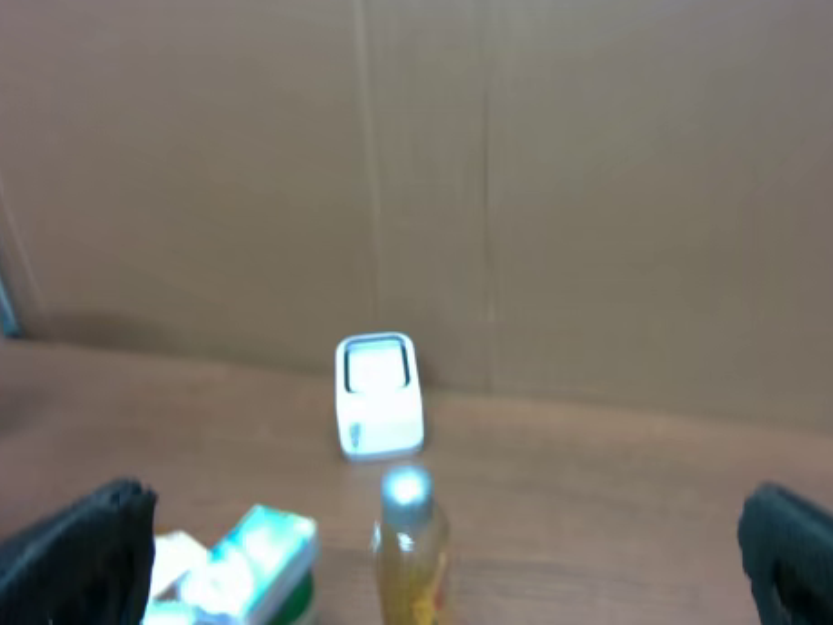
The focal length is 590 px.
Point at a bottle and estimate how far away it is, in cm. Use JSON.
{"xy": [413, 531], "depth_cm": 34.3}
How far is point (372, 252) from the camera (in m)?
0.730
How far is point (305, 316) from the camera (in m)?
0.798
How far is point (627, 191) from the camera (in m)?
0.611
